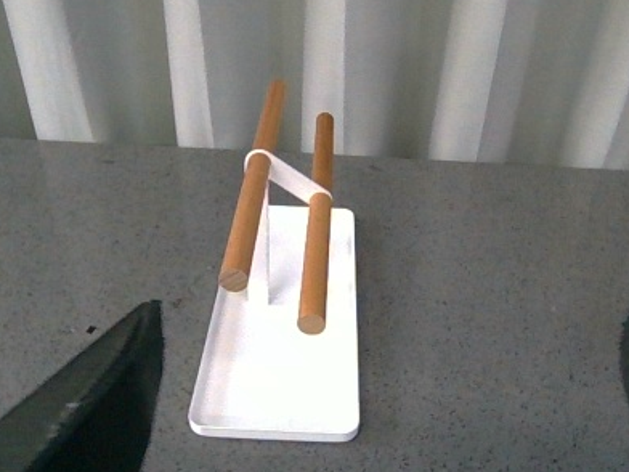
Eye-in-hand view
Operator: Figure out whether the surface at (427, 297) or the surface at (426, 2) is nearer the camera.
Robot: the surface at (427, 297)
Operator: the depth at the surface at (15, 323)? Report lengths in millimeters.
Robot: 487 millimeters
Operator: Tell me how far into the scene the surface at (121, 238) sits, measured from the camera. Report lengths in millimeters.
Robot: 579 millimeters
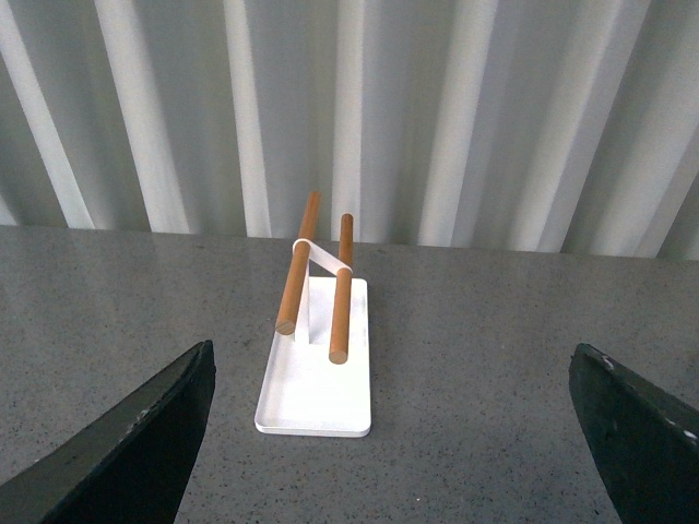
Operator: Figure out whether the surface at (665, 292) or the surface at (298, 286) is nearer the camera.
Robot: the surface at (298, 286)
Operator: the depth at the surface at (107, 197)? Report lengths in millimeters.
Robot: 706 millimeters
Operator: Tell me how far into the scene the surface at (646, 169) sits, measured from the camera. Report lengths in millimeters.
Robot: 646 millimeters
